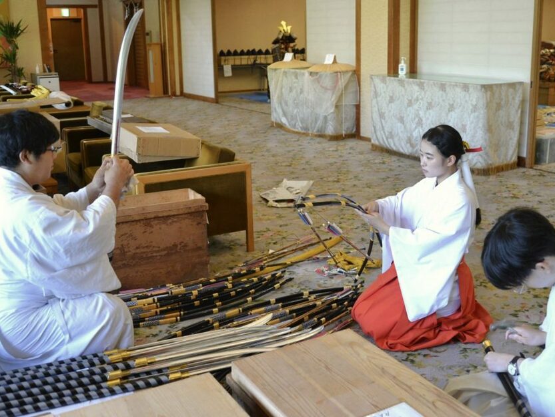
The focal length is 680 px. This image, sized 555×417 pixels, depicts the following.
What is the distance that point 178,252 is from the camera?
389 centimetres

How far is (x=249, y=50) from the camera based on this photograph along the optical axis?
1543 cm

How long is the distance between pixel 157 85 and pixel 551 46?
8.33m

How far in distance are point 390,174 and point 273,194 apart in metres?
1.46

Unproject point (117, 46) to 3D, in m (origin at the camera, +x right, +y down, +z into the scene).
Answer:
(-4.46, -4.51, 19.19)

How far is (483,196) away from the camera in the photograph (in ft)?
18.9

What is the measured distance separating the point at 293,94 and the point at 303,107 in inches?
11.2

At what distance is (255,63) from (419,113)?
28.6ft

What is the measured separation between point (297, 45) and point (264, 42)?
88cm

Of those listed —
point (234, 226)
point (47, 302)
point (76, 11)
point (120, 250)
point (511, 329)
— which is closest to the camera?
point (511, 329)

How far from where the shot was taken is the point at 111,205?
2.53 meters

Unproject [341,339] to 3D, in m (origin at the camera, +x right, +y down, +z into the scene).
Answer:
(0.20, 0.40, 2.08)

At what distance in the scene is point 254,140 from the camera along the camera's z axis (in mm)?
9030

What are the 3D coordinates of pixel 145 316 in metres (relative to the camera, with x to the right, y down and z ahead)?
(-0.66, 0.54, 3.42)

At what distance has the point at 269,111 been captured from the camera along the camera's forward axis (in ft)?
38.7

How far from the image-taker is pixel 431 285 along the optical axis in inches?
119

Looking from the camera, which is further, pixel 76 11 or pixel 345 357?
pixel 76 11

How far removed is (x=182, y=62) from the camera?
14.8m

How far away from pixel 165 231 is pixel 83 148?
6.55ft

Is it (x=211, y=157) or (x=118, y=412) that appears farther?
(x=211, y=157)

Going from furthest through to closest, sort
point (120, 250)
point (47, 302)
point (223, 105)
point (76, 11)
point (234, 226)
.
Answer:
point (76, 11) → point (223, 105) → point (234, 226) → point (120, 250) → point (47, 302)

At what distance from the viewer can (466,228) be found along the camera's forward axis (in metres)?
3.01

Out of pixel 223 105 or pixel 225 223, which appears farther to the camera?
pixel 223 105
